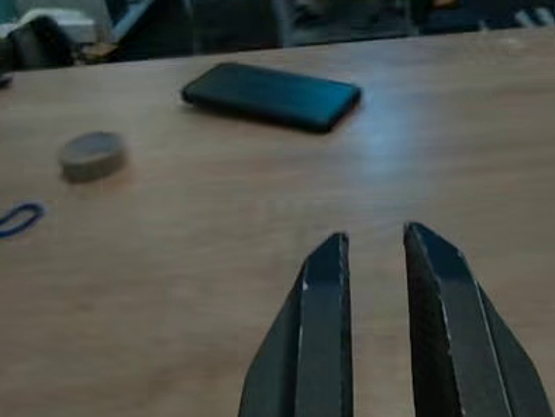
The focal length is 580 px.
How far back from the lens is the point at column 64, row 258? 36.2 centimeters
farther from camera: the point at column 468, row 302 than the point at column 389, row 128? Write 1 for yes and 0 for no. 0
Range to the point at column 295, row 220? 36.1 centimeters
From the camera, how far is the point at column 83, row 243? 37.4 centimeters
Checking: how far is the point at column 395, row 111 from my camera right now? 45.9 centimeters
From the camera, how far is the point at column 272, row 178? 40.2 centimeters
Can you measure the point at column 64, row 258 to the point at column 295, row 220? 14.0 centimeters
